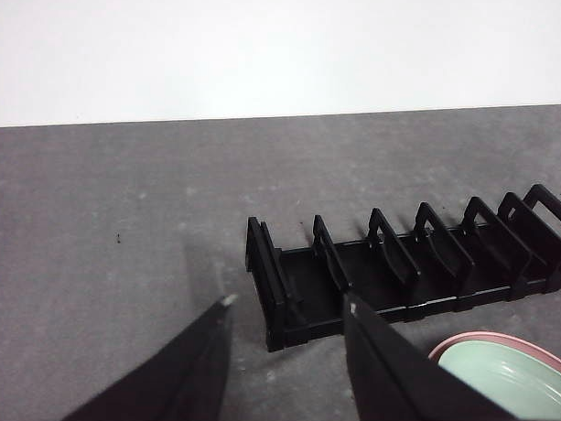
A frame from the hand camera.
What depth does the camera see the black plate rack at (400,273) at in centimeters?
46.9 cm
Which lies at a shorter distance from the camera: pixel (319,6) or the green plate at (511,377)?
The green plate at (511,377)
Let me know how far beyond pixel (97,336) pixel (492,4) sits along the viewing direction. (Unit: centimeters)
33.5 cm
